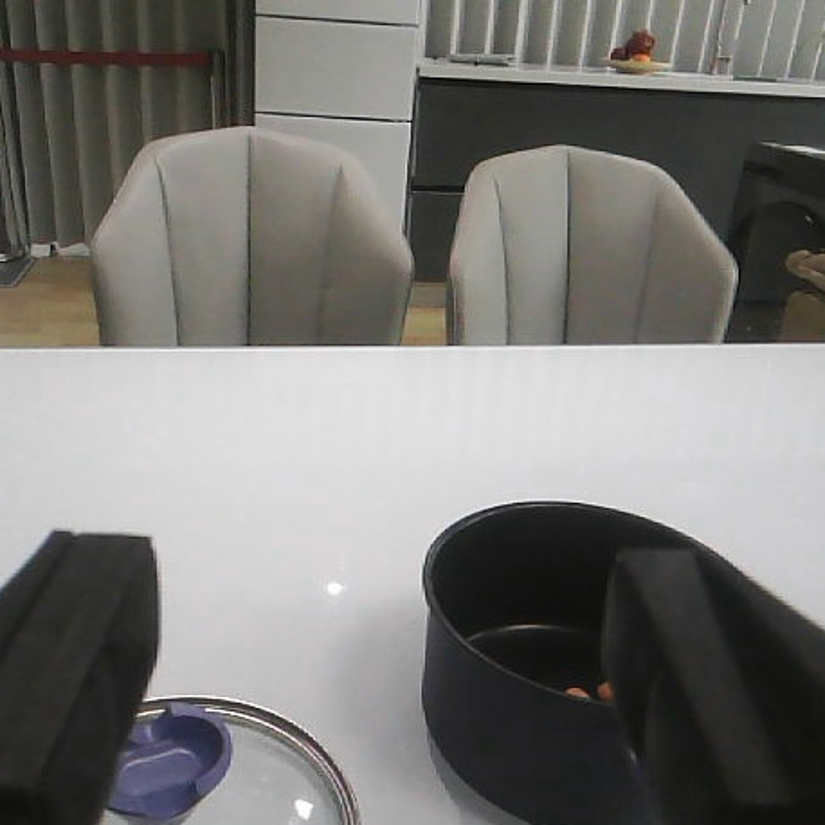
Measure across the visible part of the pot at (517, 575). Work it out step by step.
Physical size ≈ 17.4 cm
Opposite edges: (521, 816), (565, 502)
Size in pixels = sqrt((565 - 521)^2 + (816 - 502)^2) = 317 px
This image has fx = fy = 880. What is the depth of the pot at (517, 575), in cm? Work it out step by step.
Distance = focal length * physical size / size in pixels = 880 * 17.4 / 317 = 48.3 cm
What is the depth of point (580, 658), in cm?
52.4
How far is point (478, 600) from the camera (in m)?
0.524
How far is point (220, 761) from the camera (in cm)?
37.0
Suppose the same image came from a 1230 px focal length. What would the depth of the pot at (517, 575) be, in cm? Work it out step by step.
Distance = focal length * physical size / size in pixels = 1230 * 17.4 / 317 = 67.5 cm
